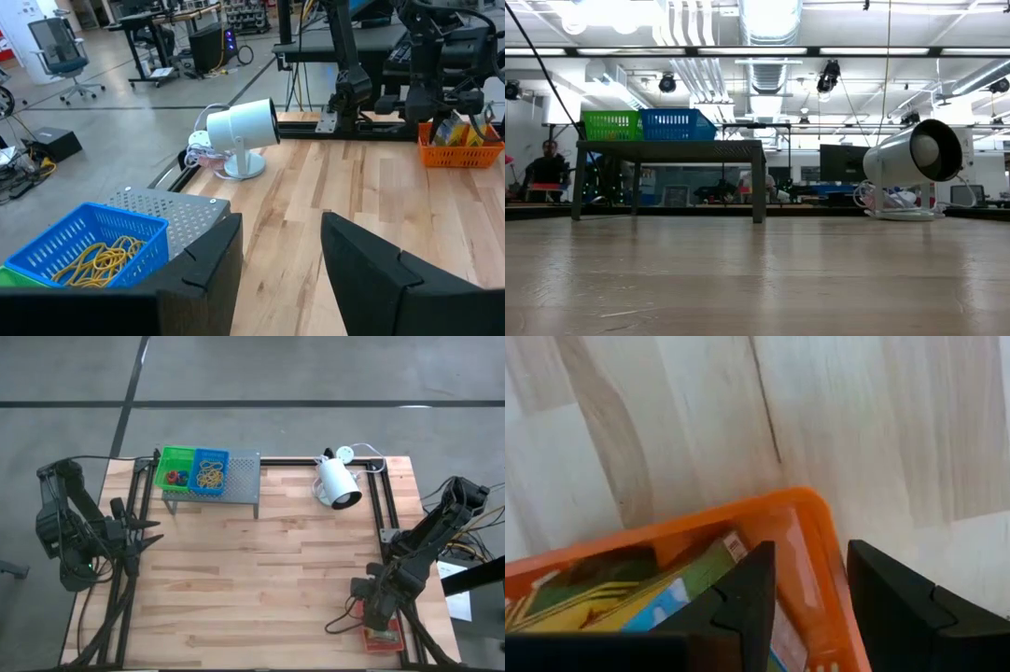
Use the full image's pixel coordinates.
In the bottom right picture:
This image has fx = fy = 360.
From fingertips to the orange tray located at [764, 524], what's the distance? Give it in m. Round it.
0.06 meters

